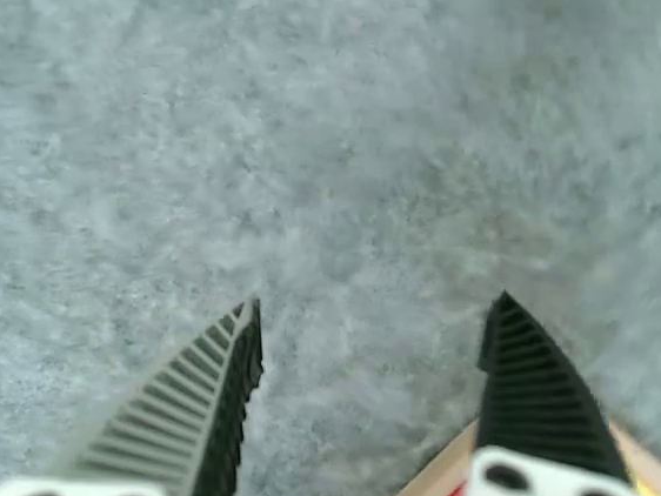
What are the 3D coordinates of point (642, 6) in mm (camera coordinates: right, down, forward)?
(99, -76, 170)

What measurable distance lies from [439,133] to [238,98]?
6.4 centimetres

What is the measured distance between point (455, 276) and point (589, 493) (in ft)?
0.38

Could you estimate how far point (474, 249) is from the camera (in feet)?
0.61

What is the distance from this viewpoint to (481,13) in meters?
0.16

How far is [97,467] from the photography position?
77 mm

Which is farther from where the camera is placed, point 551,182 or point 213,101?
point 551,182

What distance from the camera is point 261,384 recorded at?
187 mm

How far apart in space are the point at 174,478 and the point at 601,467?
0.06 metres

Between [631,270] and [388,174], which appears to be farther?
[631,270]

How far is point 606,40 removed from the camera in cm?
17.2

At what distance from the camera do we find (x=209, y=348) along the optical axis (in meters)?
0.11

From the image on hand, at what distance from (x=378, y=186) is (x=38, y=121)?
10.3 centimetres

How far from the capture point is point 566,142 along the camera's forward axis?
180 millimetres

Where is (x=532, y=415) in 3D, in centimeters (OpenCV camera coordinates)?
(3.3, 2.7, 8.7)

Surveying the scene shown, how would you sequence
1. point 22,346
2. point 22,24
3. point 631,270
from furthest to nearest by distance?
point 631,270 > point 22,346 > point 22,24

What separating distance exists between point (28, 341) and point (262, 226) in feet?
0.27

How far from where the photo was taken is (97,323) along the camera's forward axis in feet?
0.56

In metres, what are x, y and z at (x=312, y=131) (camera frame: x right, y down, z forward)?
(-0.006, -0.036, 0.164)

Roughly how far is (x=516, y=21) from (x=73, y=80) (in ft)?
0.43

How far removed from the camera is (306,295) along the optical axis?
18.0cm

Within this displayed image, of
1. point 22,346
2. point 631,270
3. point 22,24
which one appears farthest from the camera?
point 631,270
